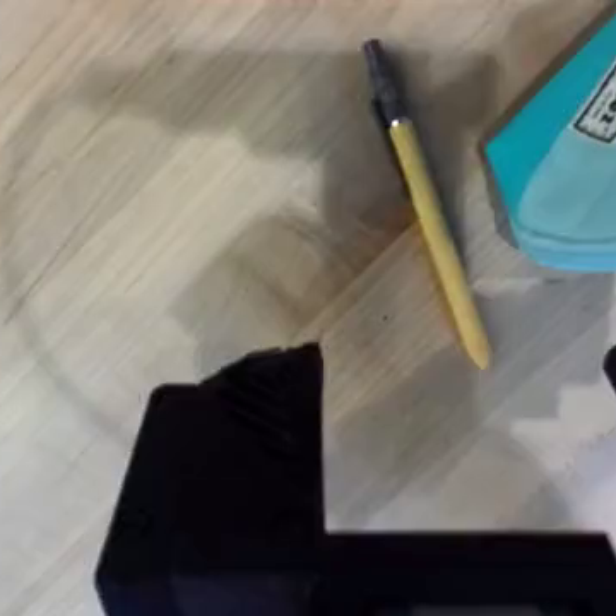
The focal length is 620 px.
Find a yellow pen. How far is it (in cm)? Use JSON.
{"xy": [433, 223], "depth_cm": 26.2}
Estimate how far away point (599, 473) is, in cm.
30.3
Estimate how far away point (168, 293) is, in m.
0.272
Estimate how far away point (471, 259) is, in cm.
27.6
